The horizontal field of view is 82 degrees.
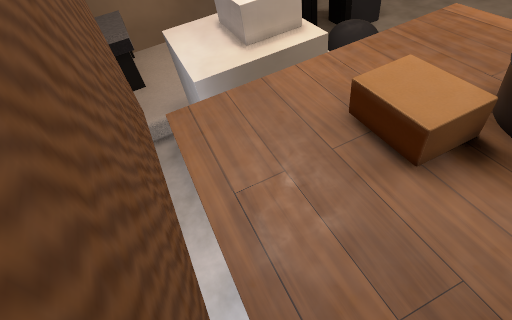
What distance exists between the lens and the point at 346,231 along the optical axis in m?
0.523

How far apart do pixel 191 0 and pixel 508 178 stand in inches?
128.08

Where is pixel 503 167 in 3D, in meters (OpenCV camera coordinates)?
(0.473, 0.014, 0.566)

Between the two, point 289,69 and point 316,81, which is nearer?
point 316,81

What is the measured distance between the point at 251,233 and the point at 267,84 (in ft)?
1.624

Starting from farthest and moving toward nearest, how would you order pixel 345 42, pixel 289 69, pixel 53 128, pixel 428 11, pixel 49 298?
pixel 428 11 > pixel 345 42 > pixel 289 69 > pixel 53 128 > pixel 49 298

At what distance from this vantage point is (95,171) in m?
0.220

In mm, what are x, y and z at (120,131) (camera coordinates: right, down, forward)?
(-174, -37, 380)

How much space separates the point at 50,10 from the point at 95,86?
0.084 metres

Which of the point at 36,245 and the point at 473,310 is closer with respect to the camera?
the point at 36,245

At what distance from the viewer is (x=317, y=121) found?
736 mm

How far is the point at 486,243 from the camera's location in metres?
0.474

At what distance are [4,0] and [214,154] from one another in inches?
20.84

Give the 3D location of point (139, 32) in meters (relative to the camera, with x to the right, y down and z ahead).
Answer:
(-1.206, -1.320, 3.062)

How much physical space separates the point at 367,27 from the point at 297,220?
194.3 cm

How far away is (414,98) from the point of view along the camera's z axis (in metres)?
0.589

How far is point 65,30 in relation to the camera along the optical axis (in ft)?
1.059

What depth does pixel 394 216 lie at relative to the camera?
0.529m

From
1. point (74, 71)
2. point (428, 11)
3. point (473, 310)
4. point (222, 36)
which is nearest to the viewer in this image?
point (74, 71)

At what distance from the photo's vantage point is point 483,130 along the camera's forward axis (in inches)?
25.06

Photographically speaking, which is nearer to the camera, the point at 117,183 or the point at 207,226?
the point at 117,183

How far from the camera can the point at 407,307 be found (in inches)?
16.86

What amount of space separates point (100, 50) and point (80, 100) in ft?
1.026
